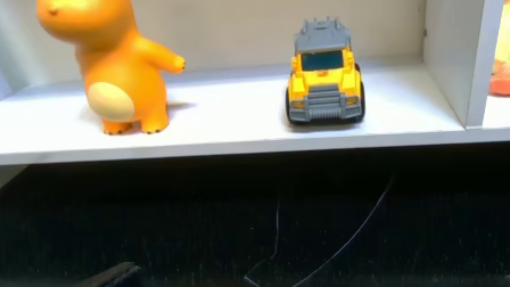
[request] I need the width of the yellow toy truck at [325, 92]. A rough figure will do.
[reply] 5 centimetres
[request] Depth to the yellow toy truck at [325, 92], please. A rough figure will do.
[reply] 28 centimetres
